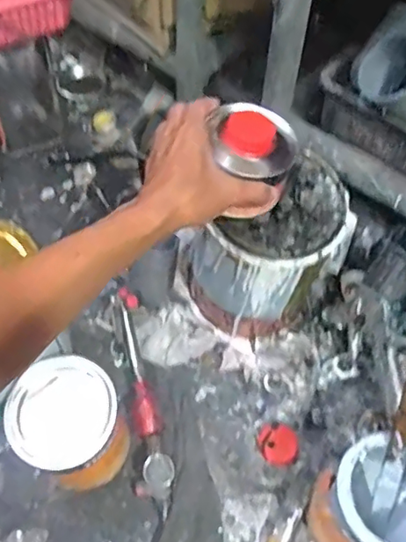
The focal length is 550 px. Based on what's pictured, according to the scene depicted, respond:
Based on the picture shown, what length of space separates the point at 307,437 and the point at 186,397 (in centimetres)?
15.5

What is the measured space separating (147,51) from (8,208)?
1.121 feet

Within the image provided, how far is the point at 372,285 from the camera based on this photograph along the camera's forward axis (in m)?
0.707

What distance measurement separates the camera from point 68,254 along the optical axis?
37.2 centimetres

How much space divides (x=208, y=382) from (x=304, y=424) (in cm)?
12.9

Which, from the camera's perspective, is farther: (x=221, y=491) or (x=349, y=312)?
(x=349, y=312)

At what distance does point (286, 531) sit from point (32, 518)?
0.277 m

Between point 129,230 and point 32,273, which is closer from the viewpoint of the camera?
point 32,273

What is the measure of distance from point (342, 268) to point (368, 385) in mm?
169

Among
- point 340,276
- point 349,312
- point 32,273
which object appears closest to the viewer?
point 32,273

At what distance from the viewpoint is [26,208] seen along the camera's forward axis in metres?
0.887

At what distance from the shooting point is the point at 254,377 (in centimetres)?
72.5

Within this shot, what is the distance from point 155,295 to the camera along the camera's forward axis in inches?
29.13

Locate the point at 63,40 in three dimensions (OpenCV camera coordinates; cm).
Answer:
(-28.3, -46.8, 108.0)

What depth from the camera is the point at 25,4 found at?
659 millimetres

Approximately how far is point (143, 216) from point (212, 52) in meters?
0.548

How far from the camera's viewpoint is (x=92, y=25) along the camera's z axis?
95.7 centimetres

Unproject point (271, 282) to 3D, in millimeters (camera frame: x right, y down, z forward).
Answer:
(75, 12, 606)

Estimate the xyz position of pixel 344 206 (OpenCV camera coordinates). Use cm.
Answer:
(15.7, -7.2, 61.3)

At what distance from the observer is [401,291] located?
2.241ft

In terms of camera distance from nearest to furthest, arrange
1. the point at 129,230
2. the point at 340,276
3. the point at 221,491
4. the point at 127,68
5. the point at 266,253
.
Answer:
the point at 129,230 → the point at 266,253 → the point at 221,491 → the point at 340,276 → the point at 127,68

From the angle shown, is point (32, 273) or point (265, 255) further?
point (265, 255)

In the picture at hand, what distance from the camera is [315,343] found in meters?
0.760
